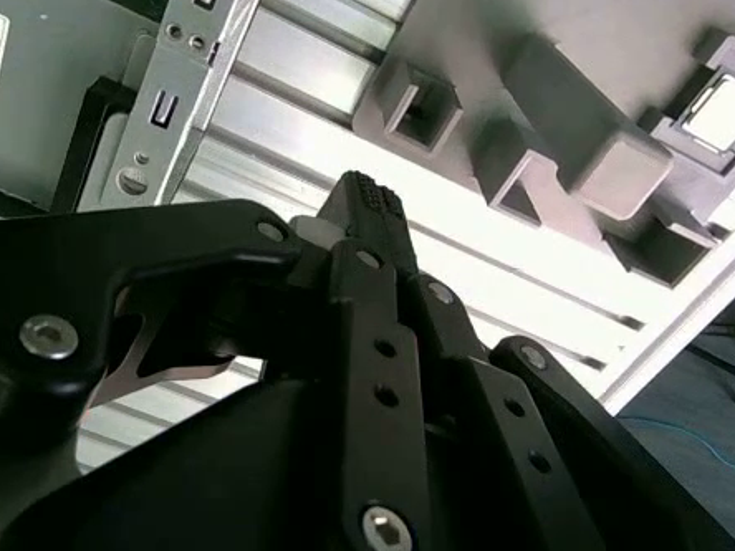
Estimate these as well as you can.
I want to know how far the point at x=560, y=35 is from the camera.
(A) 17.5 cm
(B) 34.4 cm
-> (B) 34.4 cm
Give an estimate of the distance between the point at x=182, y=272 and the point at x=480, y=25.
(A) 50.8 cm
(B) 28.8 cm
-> (B) 28.8 cm
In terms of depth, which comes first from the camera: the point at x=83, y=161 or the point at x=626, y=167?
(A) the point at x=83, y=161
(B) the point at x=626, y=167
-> (A) the point at x=83, y=161
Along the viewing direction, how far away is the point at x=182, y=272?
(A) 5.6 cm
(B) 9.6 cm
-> (B) 9.6 cm
